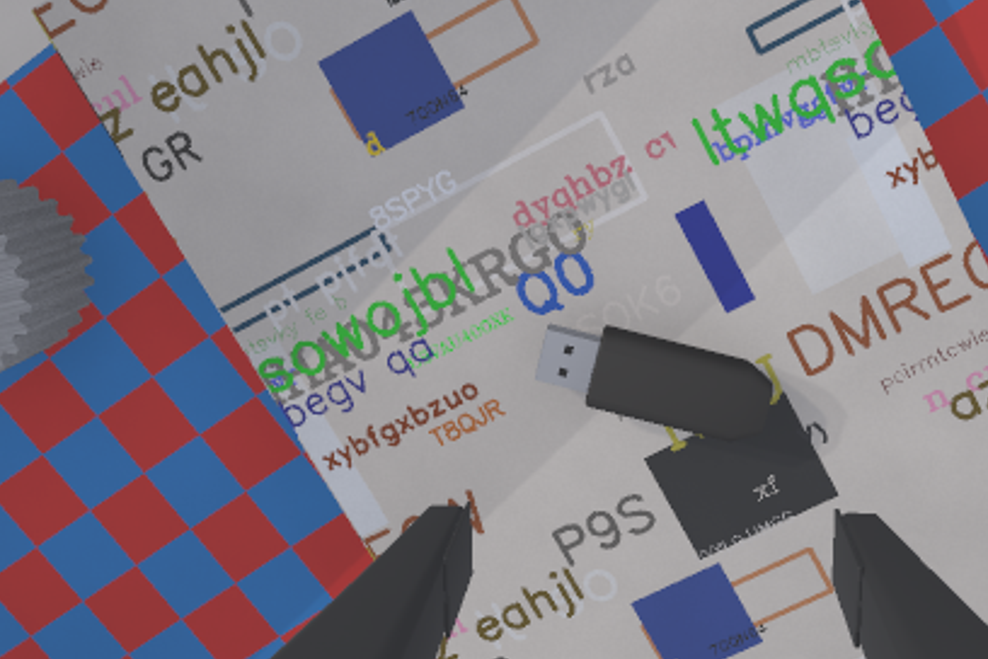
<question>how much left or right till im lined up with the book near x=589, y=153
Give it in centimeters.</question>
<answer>About 1.4 cm left, I think.</answer>
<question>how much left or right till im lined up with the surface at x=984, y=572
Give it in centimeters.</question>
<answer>About 7.7 cm right, I think.</answer>
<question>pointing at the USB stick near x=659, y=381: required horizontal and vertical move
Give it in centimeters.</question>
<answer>Just 0.2 cm right and 0.9 cm up.</answer>
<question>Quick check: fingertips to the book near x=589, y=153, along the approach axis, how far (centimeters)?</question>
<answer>Roughly 5.8 cm.</answer>
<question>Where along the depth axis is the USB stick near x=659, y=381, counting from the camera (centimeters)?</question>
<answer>It's 19.3 cm away.</answer>
